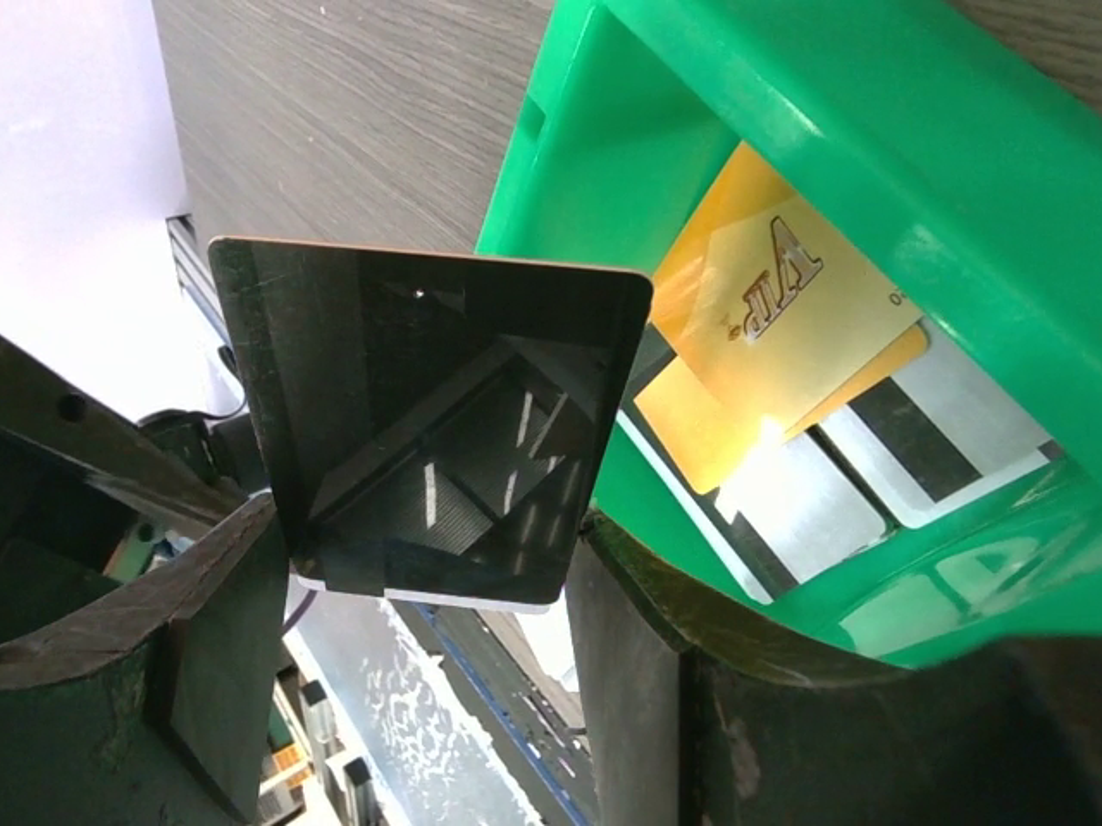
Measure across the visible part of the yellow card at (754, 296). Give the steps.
Real span ≈ 5.3 cm
Opposite edges: (685, 227), (842, 384)
Span in pixels = √((842 − 685)² + (384 − 227)²) = 222 px
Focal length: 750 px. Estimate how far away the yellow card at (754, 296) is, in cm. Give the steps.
Depth = focal length × real span / span in pixels = 750 × 5.3 / 222 = 17.9 cm
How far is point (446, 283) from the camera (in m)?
0.095
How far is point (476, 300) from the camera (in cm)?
9.6
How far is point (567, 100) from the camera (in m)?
0.128
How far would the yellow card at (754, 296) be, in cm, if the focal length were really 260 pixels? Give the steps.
Depth = focal length × real span / span in pixels = 260 × 5.3 / 222 = 6.2 cm
